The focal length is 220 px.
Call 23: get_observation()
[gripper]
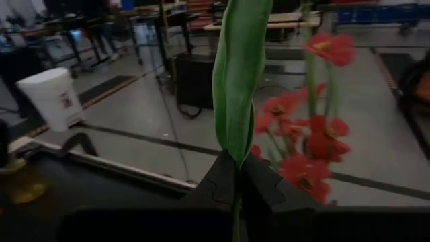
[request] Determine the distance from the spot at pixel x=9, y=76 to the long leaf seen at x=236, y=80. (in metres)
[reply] 3.98 metres.
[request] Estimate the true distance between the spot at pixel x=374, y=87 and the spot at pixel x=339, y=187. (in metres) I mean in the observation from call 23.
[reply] 1.84 metres.
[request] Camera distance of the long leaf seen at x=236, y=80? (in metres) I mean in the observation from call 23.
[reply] 0.09 metres.
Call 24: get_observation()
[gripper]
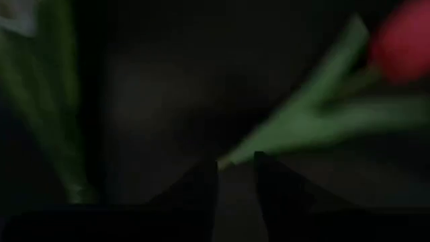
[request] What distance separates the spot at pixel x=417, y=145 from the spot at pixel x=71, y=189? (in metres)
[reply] 0.26 metres.
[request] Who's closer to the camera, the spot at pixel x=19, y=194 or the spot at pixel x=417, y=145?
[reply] The spot at pixel x=417, y=145.
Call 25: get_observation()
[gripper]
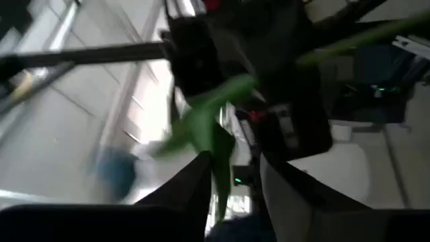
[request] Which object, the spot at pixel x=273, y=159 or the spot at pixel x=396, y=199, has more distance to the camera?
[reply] The spot at pixel x=396, y=199.
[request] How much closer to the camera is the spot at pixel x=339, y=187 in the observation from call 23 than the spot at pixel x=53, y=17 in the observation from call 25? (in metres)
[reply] 0.77 metres.
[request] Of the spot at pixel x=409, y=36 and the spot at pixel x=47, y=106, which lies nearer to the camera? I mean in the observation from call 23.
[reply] The spot at pixel x=47, y=106.
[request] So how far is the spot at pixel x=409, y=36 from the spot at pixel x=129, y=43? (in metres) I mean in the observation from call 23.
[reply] 5.84 metres.
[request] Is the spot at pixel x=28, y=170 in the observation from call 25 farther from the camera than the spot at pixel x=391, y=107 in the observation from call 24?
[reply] Yep.
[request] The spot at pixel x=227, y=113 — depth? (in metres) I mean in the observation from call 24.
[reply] 0.16 metres.
